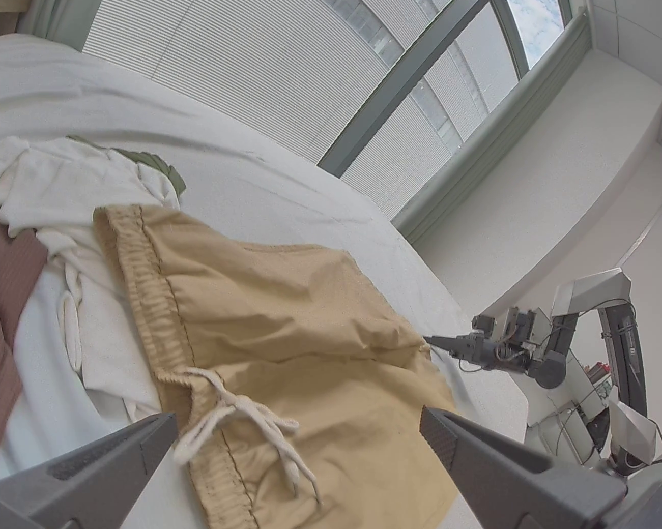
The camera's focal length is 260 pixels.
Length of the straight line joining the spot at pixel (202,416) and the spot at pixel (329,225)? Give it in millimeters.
565

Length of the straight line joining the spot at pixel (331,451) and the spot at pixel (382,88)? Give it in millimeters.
1638

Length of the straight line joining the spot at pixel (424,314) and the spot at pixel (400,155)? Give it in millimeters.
1292

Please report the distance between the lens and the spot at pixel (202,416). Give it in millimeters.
135

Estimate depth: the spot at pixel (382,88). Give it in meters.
1.333

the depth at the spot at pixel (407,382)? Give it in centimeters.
33.8

